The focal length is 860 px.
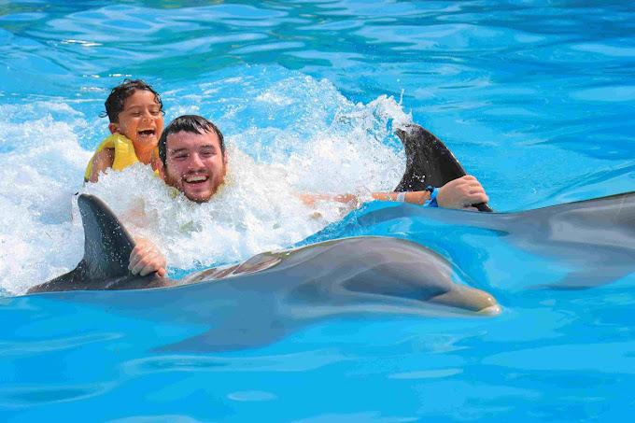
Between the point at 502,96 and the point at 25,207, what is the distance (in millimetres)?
3924

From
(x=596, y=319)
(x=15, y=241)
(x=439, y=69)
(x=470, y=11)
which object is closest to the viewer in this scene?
(x=596, y=319)

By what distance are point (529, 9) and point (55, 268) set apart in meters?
7.45

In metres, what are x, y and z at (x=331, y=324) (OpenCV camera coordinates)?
(0.05, 0.39, 3.01)

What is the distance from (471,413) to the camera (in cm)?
240

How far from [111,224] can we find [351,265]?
39.6 inches

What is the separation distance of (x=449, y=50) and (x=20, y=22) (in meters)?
5.25

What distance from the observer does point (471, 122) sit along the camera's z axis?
6.75m

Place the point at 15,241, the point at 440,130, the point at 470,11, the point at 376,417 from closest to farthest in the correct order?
the point at 376,417, the point at 15,241, the point at 440,130, the point at 470,11

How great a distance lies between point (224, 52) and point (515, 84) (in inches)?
125

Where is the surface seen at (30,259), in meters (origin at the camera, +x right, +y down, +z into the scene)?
(-1.49, 0.25, 4.49)

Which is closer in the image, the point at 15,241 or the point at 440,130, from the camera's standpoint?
the point at 15,241

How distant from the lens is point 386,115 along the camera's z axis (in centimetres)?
664

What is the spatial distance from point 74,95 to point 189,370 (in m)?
5.93

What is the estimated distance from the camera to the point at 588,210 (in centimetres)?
374

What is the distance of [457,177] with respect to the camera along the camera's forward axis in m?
4.58

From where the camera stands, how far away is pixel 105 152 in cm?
576

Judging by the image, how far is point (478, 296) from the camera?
3.04 m

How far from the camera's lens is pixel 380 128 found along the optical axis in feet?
21.5

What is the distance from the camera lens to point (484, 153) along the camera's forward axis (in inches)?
241

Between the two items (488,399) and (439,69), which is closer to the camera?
(488,399)

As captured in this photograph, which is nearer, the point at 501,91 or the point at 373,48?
the point at 501,91

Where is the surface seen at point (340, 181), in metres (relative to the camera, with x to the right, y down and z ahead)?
(0.15, -0.19, 5.59)
